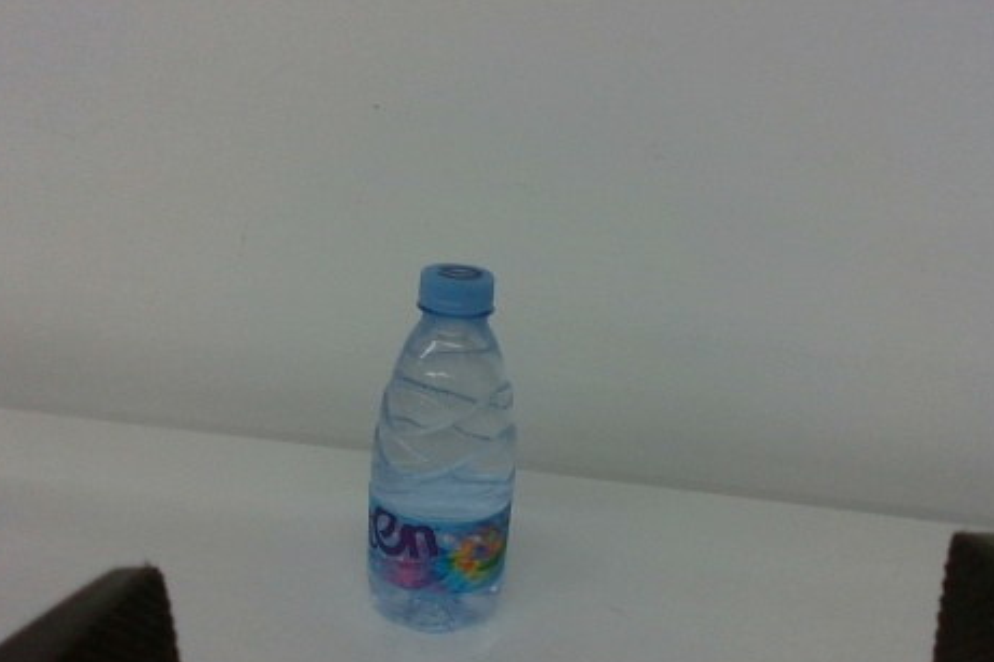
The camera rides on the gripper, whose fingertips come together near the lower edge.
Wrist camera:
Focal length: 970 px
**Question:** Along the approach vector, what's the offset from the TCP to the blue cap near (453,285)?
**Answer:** 28.4 centimetres

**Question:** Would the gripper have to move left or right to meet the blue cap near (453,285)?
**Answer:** Left

